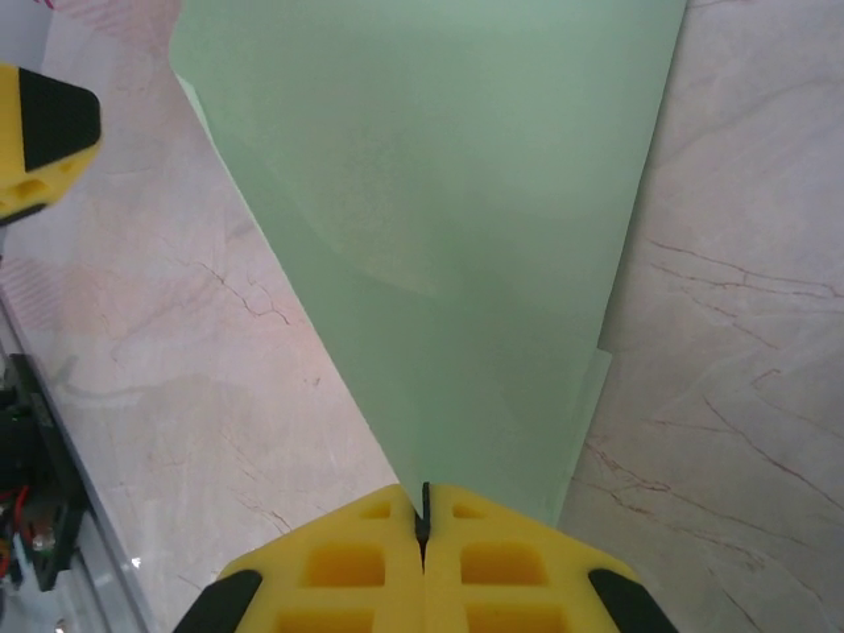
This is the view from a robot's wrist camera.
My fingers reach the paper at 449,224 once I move 1cm to the right, 4cm up and 5cm forward.
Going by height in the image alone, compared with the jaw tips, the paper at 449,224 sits higher.
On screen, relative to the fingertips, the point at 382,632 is lower.
